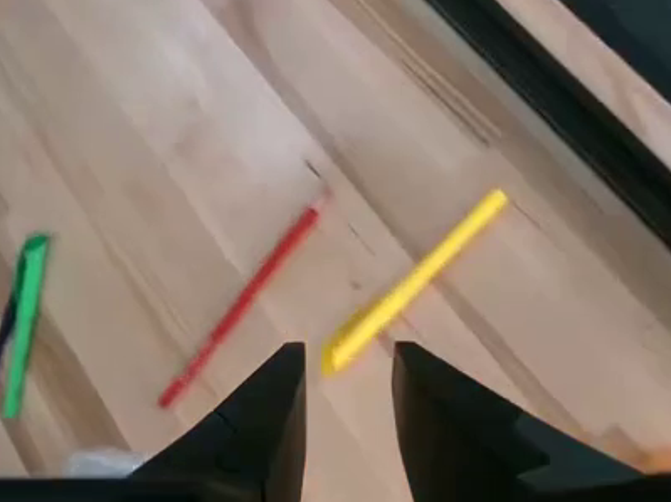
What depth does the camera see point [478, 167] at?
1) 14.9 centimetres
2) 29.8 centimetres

2)

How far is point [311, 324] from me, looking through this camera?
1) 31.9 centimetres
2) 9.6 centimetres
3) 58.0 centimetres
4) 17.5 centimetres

1)

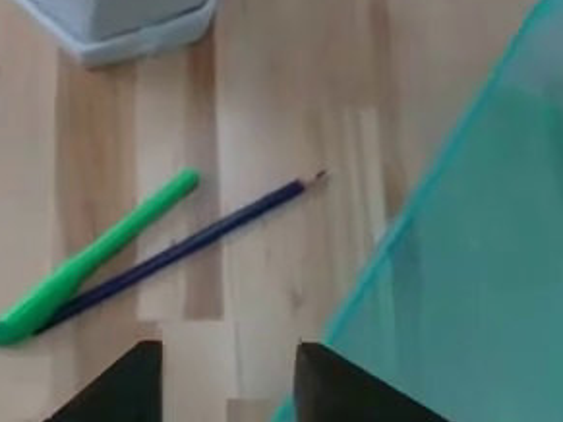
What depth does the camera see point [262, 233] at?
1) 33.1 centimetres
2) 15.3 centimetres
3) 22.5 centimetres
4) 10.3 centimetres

1)

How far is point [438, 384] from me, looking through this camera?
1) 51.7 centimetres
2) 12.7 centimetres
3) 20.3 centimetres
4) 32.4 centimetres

4)

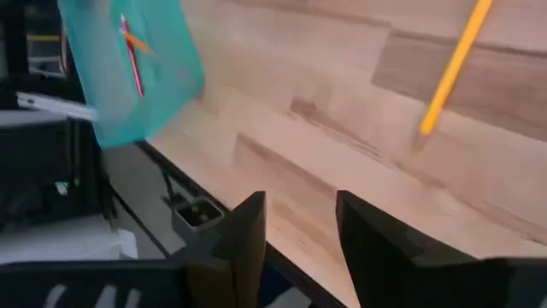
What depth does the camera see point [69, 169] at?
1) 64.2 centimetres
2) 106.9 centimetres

1)

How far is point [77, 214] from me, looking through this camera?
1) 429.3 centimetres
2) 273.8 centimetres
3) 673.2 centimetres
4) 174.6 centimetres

2)

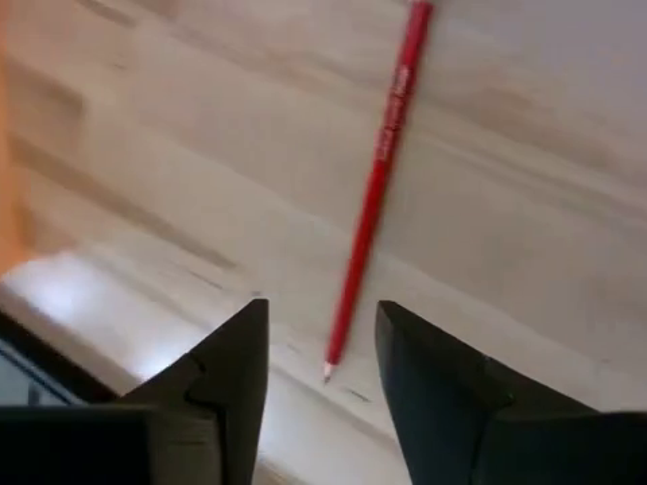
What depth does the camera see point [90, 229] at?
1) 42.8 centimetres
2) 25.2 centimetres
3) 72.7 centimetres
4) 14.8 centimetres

2)

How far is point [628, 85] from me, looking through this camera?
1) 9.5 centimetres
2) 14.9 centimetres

2)

